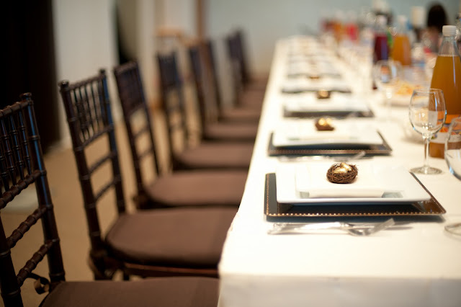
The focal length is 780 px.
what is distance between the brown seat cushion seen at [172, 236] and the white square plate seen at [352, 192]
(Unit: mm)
Around 697 mm
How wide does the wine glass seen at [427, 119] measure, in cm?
Around 7.1 cm
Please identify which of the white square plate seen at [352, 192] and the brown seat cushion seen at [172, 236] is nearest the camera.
The white square plate
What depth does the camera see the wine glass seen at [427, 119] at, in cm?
Around 158.8 cm
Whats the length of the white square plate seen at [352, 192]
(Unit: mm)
Around 282 mm
